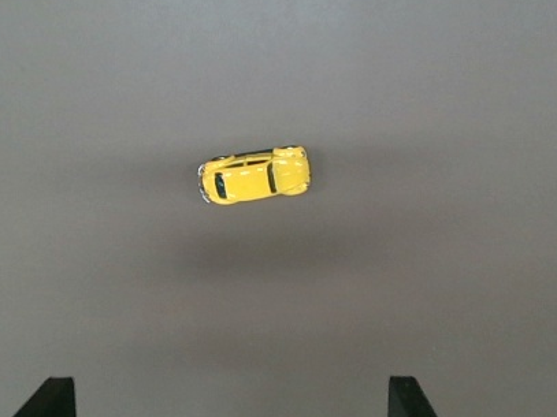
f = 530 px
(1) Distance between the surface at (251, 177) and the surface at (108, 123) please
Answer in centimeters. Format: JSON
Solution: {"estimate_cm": 15.2}
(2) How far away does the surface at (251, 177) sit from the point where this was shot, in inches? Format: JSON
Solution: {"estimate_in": 19.8}
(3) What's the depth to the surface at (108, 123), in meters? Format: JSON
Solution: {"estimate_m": 0.517}
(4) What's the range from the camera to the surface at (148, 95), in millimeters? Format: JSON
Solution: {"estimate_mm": 509}
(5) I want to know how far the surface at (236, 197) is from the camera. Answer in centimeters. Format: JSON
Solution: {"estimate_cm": 51.0}
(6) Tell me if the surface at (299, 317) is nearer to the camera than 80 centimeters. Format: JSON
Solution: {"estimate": true}
